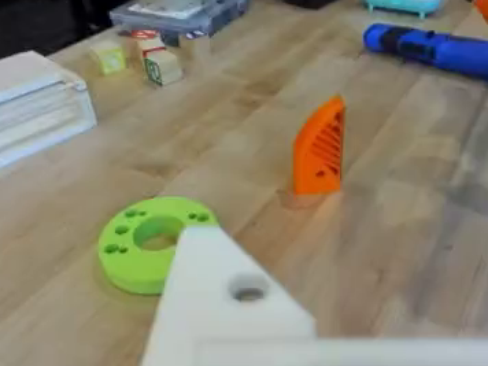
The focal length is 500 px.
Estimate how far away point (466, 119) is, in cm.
55.4
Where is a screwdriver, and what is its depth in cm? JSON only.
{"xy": [484, 59], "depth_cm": 60.8}
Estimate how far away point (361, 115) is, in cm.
55.7
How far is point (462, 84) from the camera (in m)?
0.623
